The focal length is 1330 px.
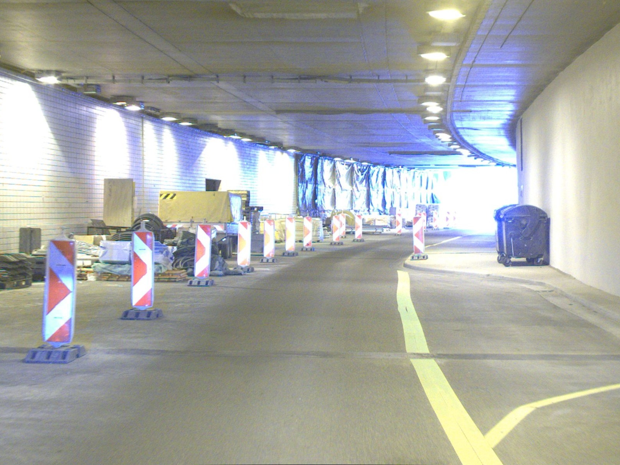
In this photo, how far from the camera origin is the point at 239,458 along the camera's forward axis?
26.8 feet

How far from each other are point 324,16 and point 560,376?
9.17 meters

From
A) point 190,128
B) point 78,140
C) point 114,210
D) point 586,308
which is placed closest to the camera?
point 586,308

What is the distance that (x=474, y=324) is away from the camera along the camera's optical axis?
1778 cm

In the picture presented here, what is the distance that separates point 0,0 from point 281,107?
67.8 feet

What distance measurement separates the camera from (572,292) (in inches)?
939

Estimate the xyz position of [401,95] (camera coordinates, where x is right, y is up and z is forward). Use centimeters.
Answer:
(240, 357, 3488)

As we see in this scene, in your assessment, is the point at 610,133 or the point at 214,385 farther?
the point at 610,133

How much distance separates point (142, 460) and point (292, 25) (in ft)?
46.1

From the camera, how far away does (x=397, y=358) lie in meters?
13.7

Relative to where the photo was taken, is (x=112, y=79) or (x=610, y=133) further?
(x=112, y=79)

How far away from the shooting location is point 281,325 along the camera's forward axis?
17.3 metres

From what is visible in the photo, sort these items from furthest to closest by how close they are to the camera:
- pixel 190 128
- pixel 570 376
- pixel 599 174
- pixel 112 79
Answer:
pixel 190 128
pixel 112 79
pixel 599 174
pixel 570 376

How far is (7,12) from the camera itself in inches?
799

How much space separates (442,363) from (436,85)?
1906 cm

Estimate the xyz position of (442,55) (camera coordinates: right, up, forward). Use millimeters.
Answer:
(2360, 3140, 23675)

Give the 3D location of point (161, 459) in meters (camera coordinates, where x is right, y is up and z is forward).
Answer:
(-0.90, -1.38, 8.09)

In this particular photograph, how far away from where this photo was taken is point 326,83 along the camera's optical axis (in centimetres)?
2959

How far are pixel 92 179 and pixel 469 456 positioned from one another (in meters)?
26.7

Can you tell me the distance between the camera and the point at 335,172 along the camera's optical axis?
77.0 metres

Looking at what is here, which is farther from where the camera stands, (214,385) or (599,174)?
(599,174)

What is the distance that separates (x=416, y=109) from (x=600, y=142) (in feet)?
51.5

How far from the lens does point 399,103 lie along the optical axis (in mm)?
37361
